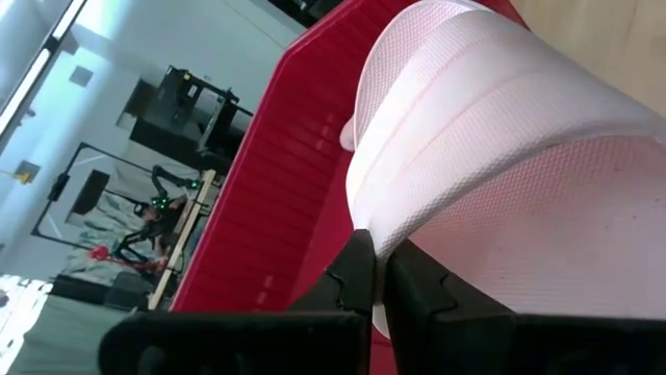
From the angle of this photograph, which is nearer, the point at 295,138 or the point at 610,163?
the point at 610,163

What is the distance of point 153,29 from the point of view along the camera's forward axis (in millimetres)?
3931

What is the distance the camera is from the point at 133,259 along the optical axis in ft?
10.600

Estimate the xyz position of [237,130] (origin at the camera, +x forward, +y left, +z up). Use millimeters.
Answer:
(4411, 1288, 790)

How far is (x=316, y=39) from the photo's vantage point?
56.1 cm

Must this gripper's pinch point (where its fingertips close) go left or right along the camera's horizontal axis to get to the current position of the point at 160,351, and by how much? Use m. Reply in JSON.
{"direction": "left", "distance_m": 0.029}

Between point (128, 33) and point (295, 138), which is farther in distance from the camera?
point (128, 33)

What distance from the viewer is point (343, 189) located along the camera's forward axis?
0.662 m

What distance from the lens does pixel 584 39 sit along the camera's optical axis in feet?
1.280

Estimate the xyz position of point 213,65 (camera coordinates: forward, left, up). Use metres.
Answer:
(4.325, 1.577, 1.624)

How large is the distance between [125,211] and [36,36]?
5.797 feet

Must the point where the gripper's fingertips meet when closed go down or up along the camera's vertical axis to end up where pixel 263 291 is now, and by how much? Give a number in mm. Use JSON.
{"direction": "down", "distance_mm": 169}

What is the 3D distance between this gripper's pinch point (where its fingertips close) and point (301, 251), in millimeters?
575

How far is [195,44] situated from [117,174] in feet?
6.310

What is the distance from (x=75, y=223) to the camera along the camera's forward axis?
319.9 cm

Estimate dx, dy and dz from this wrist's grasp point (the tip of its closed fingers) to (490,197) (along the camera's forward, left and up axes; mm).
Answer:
(23, -51, 17)

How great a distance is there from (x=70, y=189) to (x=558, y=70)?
399.5 cm

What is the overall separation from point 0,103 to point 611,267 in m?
4.213

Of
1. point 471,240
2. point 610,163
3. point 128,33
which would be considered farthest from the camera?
point 128,33

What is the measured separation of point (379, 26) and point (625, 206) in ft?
1.458

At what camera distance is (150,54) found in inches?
154.61

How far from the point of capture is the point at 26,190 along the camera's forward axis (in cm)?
324.0

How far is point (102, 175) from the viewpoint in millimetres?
3269

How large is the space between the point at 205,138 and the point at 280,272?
2662 millimetres

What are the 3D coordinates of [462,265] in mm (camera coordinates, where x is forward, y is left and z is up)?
(134, -51, -30)

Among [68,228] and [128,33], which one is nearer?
[68,228]

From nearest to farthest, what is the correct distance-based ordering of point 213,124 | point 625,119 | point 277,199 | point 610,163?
point 625,119 < point 610,163 < point 277,199 < point 213,124
